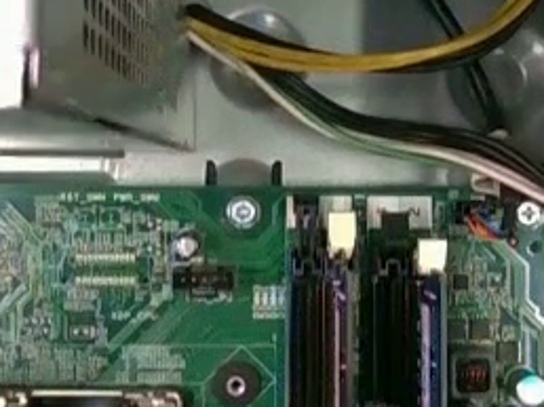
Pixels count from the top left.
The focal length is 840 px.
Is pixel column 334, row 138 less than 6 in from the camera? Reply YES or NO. NO
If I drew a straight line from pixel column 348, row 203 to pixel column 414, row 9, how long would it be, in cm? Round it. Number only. 6
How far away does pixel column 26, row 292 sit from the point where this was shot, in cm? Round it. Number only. 21
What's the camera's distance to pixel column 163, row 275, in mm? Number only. 214
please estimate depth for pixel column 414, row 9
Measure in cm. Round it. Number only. 22
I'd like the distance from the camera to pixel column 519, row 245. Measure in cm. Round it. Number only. 21
